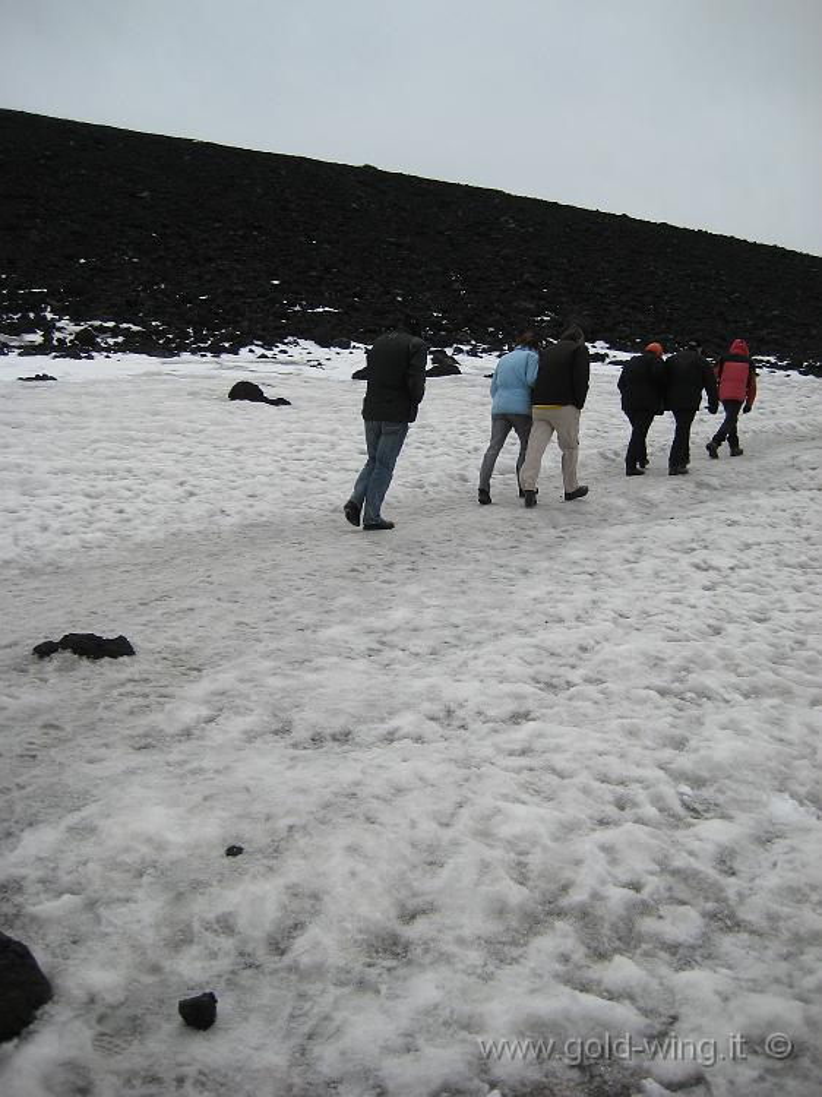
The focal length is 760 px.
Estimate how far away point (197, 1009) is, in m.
2.535
